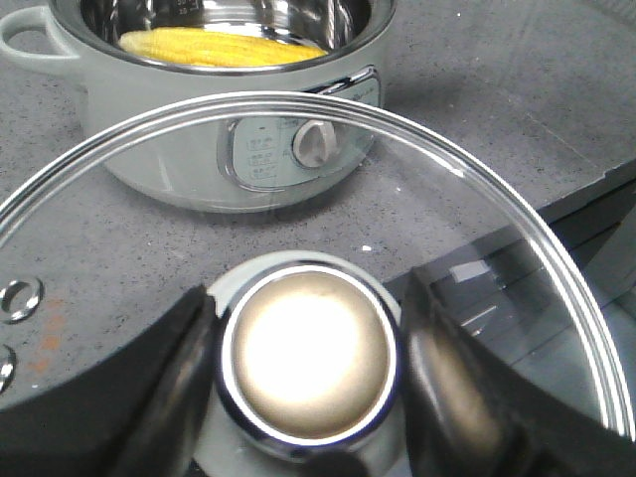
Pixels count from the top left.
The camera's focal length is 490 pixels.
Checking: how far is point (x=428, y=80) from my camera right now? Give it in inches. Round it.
21 in
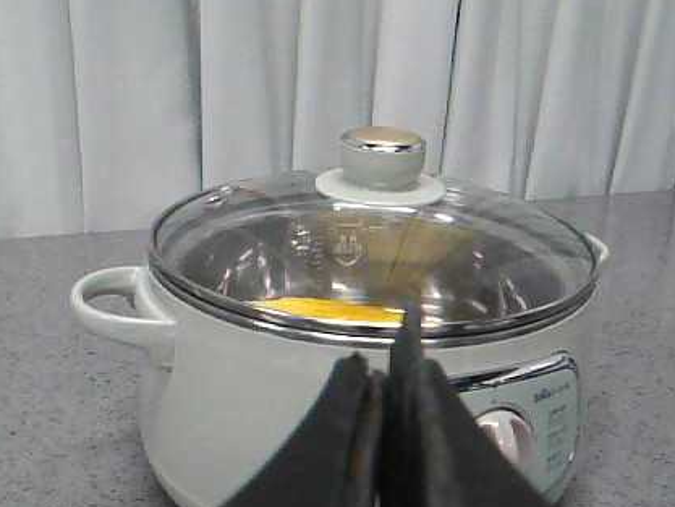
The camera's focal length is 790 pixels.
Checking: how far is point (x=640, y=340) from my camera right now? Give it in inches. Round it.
25 in
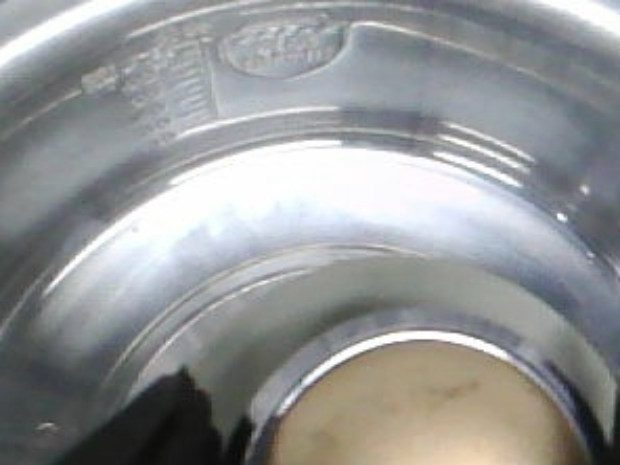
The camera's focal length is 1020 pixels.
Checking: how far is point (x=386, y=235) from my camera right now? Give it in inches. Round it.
10 in
